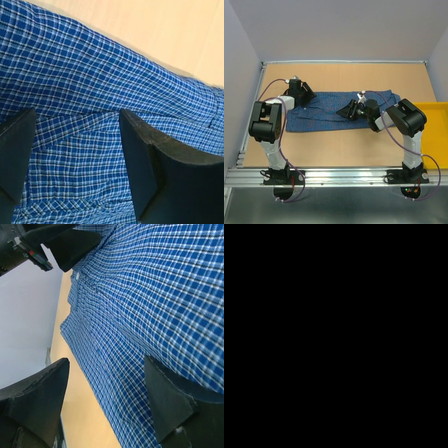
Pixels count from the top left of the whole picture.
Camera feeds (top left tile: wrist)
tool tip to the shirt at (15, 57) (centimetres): 5.2
